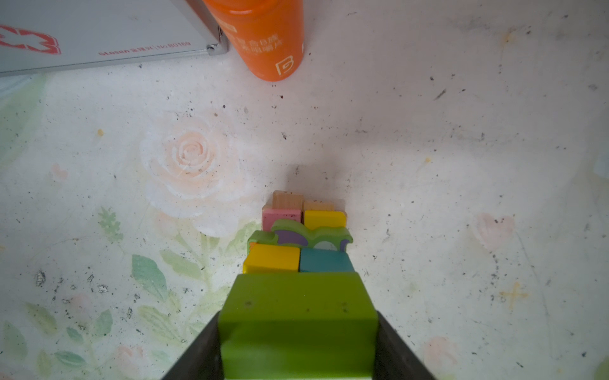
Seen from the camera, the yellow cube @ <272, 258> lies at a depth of 124 mm.
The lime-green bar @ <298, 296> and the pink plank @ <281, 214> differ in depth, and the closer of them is the lime-green bar.
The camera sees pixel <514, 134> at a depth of 179 mm.
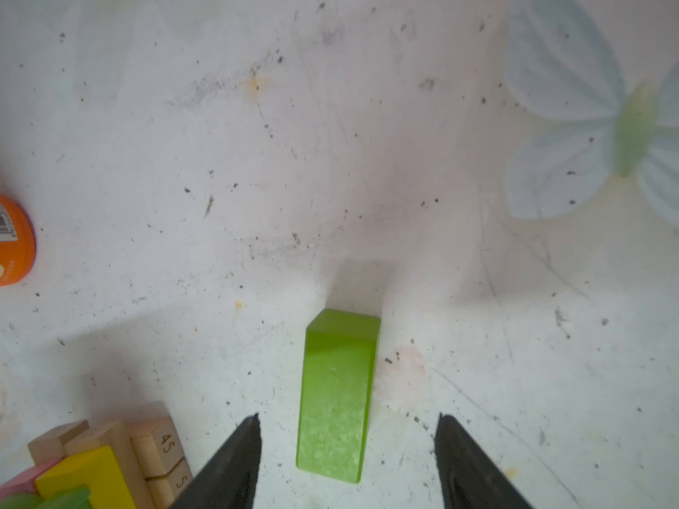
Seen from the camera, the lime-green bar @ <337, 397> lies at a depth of 115 mm.
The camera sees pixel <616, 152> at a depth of 111 mm.
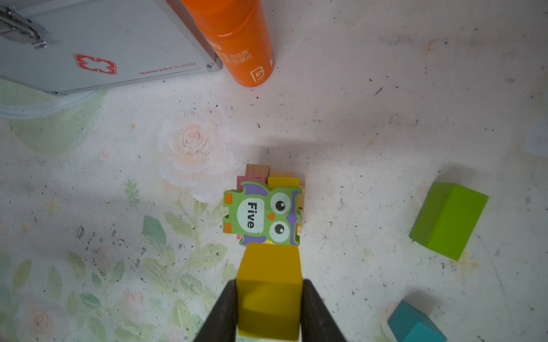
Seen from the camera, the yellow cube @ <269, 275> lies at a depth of 89 mm.
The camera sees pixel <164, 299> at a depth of 260 mm.
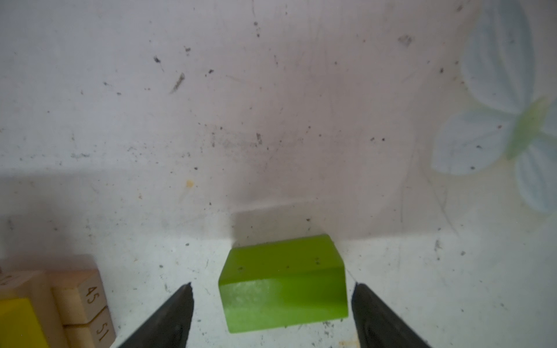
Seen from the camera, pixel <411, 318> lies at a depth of 130 mm.
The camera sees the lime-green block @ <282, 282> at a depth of 91 mm.
